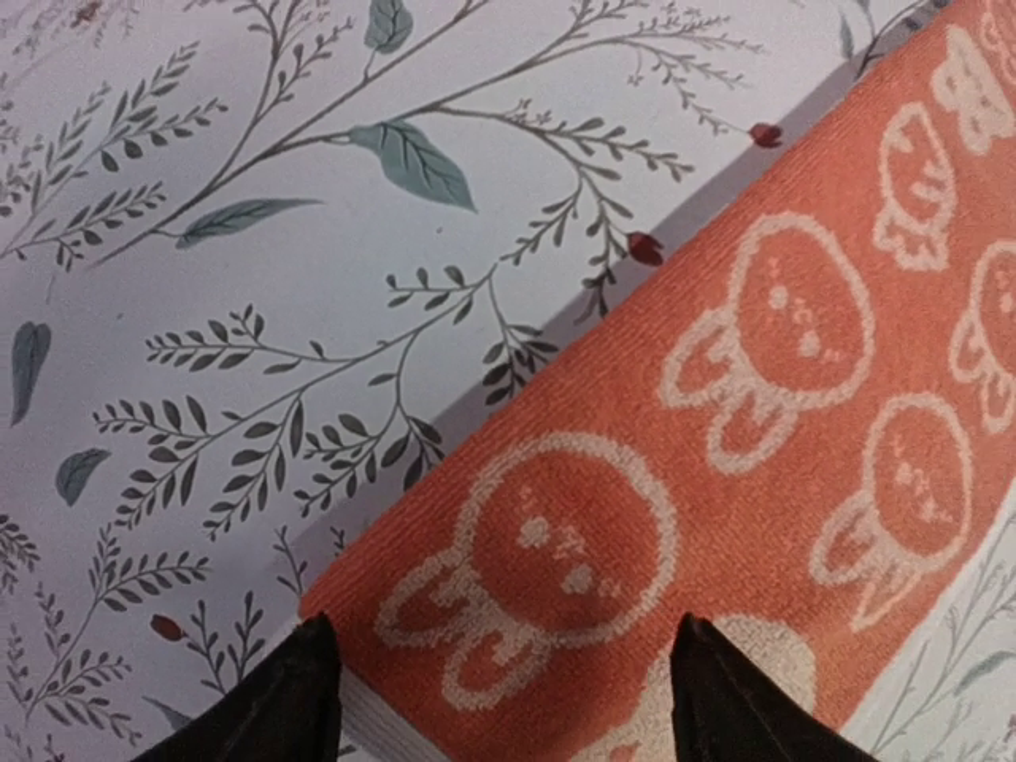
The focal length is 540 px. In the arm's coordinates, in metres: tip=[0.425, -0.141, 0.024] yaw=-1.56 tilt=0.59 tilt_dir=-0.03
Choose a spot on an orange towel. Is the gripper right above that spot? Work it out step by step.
Orange towel: pixel (770, 453)
Going straight down, the gripper lands at: (503, 628)
Offset right in the image ≈ 0.061 m
Offset up in the image ≈ 0.035 m
Image right, in the arm's axes = (cos(yaw), sin(yaw)) = (cos(-1.56), sin(-1.56)) = (0.011, -1.000)
Image up, in the arm's axes = (-sin(yaw), cos(yaw)) = (1.000, 0.011)
Move = offset right × image right + offset up × image up = 0.061 × (0.011, -1.000) + 0.035 × (1.000, 0.011) = (0.036, -0.061) m
New position = tip + move = (0.425, -0.141) + (0.036, -0.061) = (0.461, -0.202) m
Length of the move = √(0.036² + (-0.061)²) = 0.071 m
Lined up (within 0.02 m)? 0.071 ≥ 0.02, so no
